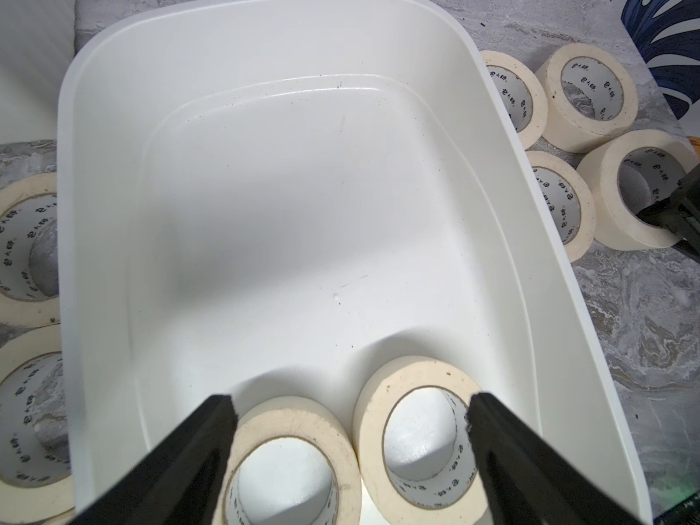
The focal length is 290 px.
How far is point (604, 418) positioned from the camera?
0.690ft

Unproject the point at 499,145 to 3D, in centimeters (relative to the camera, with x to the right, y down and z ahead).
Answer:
(12.6, -9.3, 24.3)

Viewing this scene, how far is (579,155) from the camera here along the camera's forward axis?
34.7 cm

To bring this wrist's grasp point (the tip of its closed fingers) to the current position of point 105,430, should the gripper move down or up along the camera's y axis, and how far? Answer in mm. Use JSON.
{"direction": "down", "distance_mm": 46}

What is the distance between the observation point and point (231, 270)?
0.893ft

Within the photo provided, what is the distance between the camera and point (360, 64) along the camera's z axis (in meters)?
0.299

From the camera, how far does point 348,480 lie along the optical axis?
22.5 centimetres

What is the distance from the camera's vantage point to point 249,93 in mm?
297

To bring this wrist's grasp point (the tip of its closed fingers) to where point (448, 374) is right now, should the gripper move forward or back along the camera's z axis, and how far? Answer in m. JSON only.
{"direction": "forward", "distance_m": 0.149}

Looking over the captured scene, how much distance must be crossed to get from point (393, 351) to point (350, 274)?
0.256 ft

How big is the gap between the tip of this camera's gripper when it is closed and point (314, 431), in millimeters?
149

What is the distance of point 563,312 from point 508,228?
0.075 metres

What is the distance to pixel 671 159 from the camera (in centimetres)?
31.6

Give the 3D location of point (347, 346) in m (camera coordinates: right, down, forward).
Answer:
(-0.002, 0.071, 0.274)

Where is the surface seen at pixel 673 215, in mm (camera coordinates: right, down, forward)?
(309, -42, 276)

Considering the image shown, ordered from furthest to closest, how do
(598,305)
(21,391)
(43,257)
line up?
(598,305), (43,257), (21,391)

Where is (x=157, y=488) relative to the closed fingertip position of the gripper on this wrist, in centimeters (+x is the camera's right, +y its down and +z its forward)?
(-3.9, -0.3, -3.6)

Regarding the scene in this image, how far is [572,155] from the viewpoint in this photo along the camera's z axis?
1.135 ft

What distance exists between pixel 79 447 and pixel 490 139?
1.120 ft

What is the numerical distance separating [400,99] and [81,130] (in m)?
0.283

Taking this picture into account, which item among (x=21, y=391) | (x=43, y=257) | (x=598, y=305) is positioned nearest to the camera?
(x=21, y=391)

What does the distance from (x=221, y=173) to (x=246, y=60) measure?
10.1 centimetres

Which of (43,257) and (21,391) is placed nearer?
(21,391)

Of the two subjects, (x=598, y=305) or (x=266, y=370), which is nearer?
(x=266, y=370)

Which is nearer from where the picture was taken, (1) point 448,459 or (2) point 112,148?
(2) point 112,148

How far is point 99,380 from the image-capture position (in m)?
0.179

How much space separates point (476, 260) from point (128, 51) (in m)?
0.344
